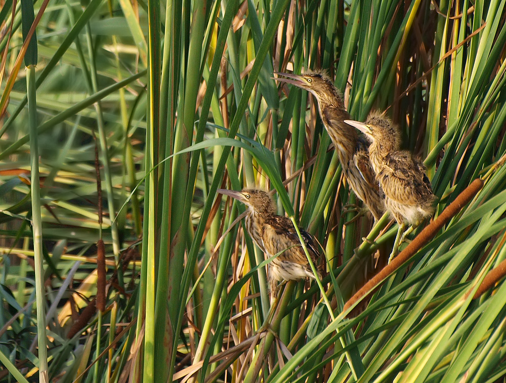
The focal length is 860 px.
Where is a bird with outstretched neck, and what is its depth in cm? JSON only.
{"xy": [342, 138], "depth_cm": 118.1}
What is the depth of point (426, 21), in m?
1.206
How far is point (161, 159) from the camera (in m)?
0.908
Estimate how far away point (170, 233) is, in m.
0.906
